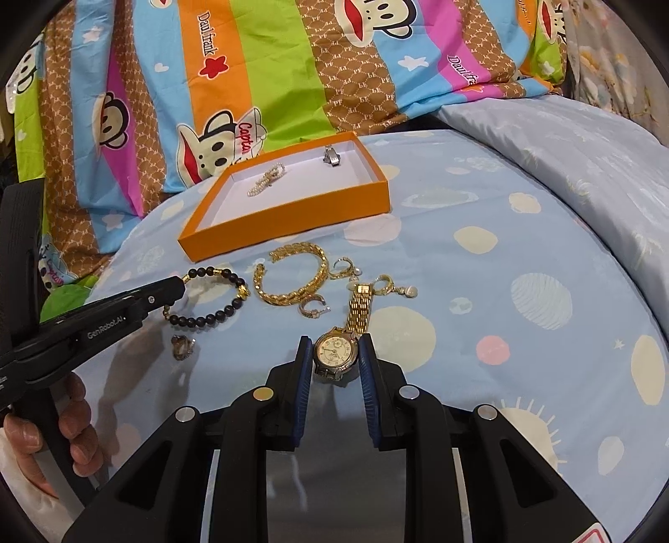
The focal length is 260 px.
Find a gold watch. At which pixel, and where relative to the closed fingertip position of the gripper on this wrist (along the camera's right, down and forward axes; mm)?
(337,355), offset (-1, -2, -12)

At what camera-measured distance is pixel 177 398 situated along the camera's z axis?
0.140 meters

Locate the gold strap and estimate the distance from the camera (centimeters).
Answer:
(360,309), 15.4 centimeters

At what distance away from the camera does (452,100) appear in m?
0.371

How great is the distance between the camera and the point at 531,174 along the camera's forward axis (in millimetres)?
226

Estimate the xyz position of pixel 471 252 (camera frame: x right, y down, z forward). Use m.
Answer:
(0.098, -0.020, 0.168)

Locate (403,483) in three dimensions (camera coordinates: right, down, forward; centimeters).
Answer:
(3.0, 9.1, 8.7)

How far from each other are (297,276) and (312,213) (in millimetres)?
61

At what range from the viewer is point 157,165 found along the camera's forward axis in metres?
0.467

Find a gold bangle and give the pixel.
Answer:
[293,276]

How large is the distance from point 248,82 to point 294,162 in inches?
10.20

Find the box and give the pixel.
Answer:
(293, 213)

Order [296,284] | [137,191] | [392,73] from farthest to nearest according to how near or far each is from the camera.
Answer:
[137,191], [392,73], [296,284]

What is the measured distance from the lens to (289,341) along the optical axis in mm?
155

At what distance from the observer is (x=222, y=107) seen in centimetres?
40.9

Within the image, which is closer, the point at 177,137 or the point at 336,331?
the point at 336,331

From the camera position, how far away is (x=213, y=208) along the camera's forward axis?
0.983ft

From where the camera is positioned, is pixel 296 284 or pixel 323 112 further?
pixel 323 112

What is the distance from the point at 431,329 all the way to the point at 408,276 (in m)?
0.044

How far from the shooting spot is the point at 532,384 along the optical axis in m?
0.098

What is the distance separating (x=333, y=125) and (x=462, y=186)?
1.005ft
